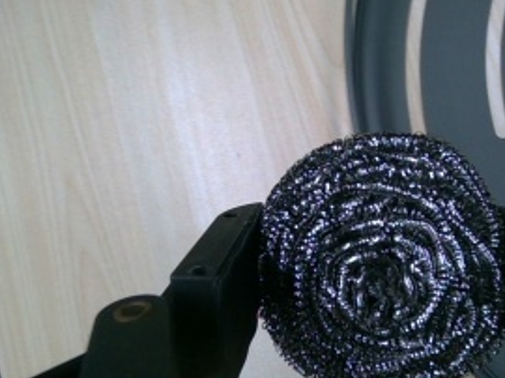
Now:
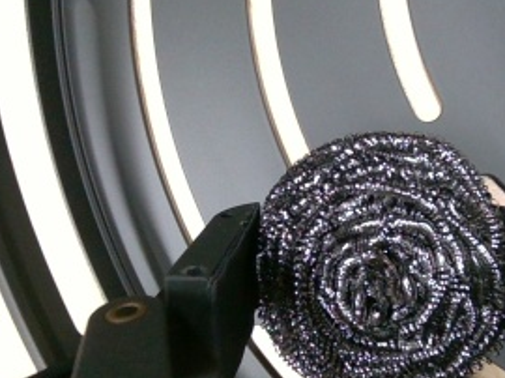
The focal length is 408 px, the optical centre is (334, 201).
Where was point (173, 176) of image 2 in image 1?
[410, 97]
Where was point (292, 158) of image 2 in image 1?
[492, 107]
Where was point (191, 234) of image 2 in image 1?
hidden
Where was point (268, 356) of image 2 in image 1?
hidden
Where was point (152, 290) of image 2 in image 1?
hidden
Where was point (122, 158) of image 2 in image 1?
[381, 77]
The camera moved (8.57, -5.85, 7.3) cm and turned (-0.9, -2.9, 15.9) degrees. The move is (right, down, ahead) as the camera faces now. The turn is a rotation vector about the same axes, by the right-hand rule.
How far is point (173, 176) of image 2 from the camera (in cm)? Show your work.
Match in image 1: (410, 97)
Lens distortion: small
With the camera's turn undone = (410, 97) rotated by (0.9, 2.9, -15.9) degrees = (399, 69)
Shift in x = 399 - 173 = 226 px
Pixels from centre = 399 - 334 = 65 px
Depth = (focal length × move right - pixels from centre × move ahead) / shift = (408 × 8.57 - 65 × 7.3) / 226 = (3496.56 - 474.5) / 226 = 3022.06 / 226 = 13.4 cm
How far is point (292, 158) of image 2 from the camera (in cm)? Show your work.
Match in image 1: (492, 107)
Lens distortion: small
With the camera's turn undone = (492, 107) rotated by (0.9, 2.9, -15.9) degrees = (483, 55)
Shift in x = 483 - 292 = 191 px
Pixels from centre = 483 - 334 = 149 px
Depth = (focal length × move right - pixels from centre × move ahead) / shift = (408 × 8.57 - 149 × 7.3) / 191 = (3496.56 - 1087.7) / 191 = 2408.86 / 191 = 12.6 cm
